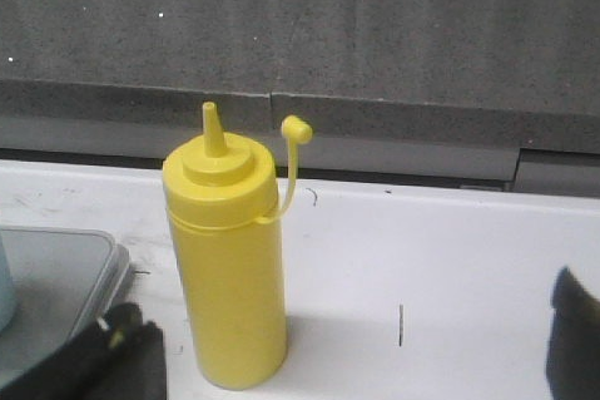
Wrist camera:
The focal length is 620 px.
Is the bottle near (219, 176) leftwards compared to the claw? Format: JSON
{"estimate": true}
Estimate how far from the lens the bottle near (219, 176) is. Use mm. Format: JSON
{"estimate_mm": 314}
